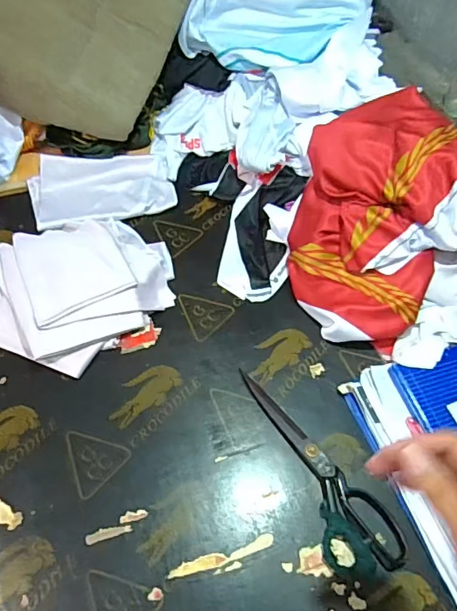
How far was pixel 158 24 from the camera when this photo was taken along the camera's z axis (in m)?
0.792

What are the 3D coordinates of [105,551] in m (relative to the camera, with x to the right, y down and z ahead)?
(-0.143, 0.285, 0.540)

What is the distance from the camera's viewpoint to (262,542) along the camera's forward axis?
54.5 centimetres

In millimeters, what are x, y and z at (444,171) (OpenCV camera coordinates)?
(287, -177, 637)

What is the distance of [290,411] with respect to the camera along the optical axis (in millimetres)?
637

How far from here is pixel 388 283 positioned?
2.229 ft

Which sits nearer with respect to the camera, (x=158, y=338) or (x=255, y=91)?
(x=158, y=338)

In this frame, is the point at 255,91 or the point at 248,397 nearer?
the point at 248,397

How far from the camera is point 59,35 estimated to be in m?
0.759

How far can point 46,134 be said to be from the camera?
2.804 feet

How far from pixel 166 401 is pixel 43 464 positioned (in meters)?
0.175

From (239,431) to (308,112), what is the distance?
0.518 m

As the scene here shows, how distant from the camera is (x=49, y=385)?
0.648m

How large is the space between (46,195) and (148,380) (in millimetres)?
399

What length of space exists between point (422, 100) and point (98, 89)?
0.516m

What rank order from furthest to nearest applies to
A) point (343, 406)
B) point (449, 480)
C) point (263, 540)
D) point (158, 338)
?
point (158, 338) → point (343, 406) → point (263, 540) → point (449, 480)

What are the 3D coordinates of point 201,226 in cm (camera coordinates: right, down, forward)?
(-4.8, -13.9, 83.0)

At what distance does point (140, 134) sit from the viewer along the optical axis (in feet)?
2.863

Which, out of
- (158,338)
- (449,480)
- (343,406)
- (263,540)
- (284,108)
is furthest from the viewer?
(284,108)

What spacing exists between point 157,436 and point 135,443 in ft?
0.095

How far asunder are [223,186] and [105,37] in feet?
1.007

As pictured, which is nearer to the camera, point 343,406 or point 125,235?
point 343,406

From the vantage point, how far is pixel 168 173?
892mm
